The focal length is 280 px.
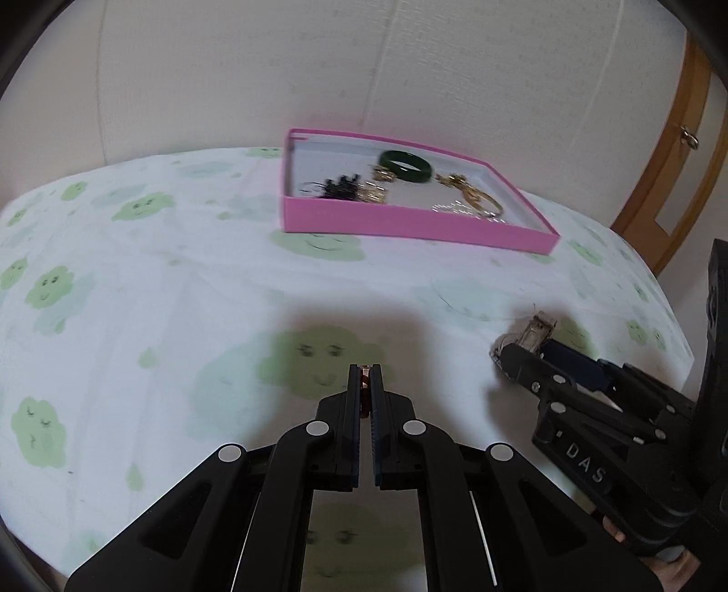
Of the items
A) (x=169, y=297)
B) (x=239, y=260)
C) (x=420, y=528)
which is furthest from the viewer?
(x=239, y=260)

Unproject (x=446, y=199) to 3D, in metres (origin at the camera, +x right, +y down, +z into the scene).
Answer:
(0.095, -0.121, 0.297)

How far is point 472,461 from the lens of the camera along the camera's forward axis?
0.06 m

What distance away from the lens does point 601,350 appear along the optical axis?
19.5 cm

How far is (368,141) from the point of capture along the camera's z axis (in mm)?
320

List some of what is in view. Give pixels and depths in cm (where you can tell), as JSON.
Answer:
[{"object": "small ring", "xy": [364, 387]}, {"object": "soft white cloth", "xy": [137, 296], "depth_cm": 13.6}]

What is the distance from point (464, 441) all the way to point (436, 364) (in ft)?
0.16

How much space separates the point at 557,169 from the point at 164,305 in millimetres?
618

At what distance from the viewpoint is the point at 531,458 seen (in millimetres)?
123

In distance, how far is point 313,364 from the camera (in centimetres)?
13.9

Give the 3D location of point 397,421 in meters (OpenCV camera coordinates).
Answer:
(0.010, 0.035, 0.078)

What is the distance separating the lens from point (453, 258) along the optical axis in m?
0.22

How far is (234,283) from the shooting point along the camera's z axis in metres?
0.16

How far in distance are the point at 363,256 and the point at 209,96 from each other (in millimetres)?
296

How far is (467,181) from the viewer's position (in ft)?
1.17

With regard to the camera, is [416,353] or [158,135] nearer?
[416,353]

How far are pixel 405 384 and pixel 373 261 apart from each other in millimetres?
93

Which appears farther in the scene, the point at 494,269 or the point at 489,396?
the point at 494,269
